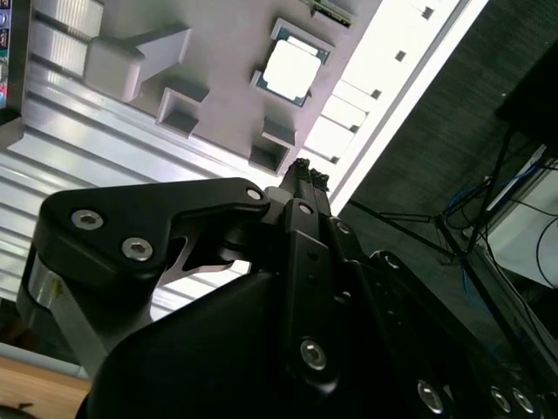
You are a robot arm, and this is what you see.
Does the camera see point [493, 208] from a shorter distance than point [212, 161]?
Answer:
No
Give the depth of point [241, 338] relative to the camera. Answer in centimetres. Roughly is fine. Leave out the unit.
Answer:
7
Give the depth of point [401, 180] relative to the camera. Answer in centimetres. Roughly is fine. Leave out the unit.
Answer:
132
